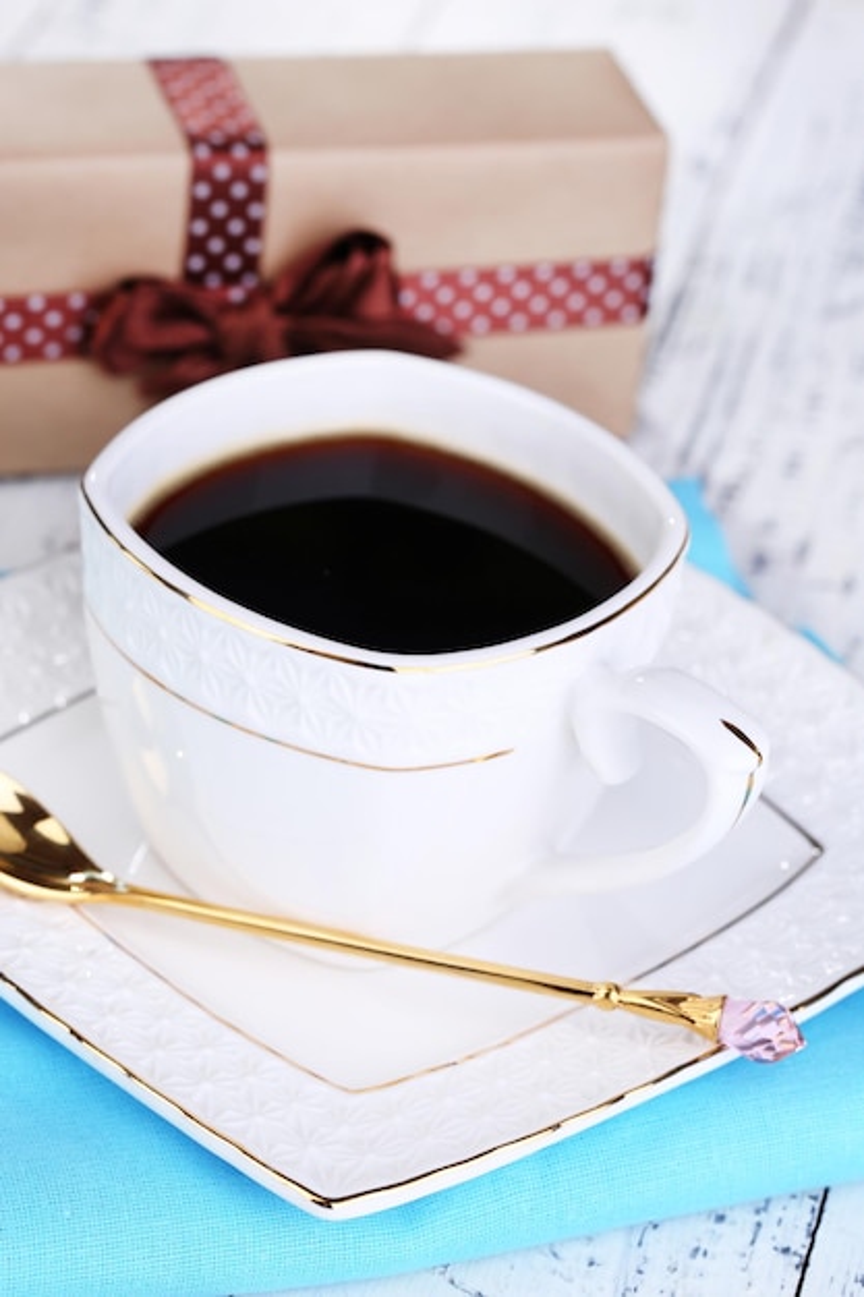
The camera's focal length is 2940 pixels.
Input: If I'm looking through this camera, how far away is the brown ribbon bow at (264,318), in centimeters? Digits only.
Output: 60.1
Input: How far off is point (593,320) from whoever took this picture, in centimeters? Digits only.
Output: 63.0
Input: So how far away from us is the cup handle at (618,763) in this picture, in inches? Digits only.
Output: 17.9
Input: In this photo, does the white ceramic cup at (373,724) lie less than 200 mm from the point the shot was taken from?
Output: No.
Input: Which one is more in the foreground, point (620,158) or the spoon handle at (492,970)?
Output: spoon handle at (492,970)
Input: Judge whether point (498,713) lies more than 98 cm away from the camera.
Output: No.
